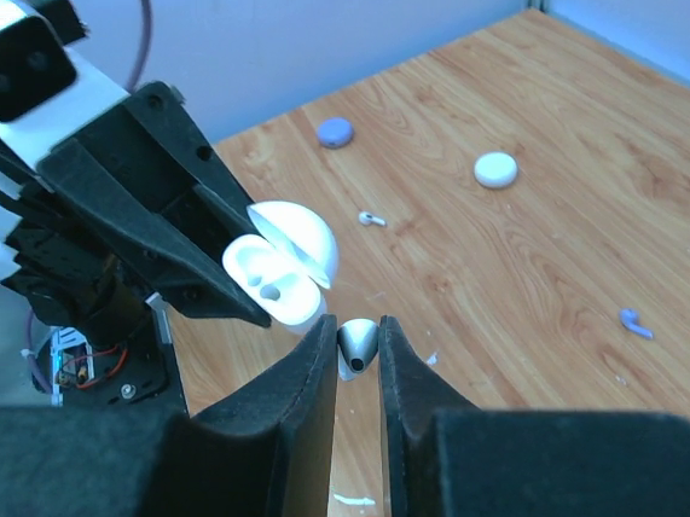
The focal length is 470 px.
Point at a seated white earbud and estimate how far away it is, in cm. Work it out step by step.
Position in the image: (357, 335)
Edge pixels: (357, 319), (357, 375)
Span in the image = 375 - 319 = 56 px
Actual span ≈ 1.7 cm
Distance = focal length · actual span / span in the image = 470 · 1.7 / 56 = 14.3 cm
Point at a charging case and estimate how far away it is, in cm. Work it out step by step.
Position in the image: (282, 266)
Edge pixels: (250, 296), (324, 221)
Span in the image = √((324 - 250)² + (296 - 221)²) = 105 px
Actual span ≈ 4.2 cm
Distance = focal length · actual span / span in the image = 470 · 4.2 / 105 = 18.8 cm
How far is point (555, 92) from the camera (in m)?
0.648
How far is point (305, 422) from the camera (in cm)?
7.5
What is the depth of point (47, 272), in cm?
37.4
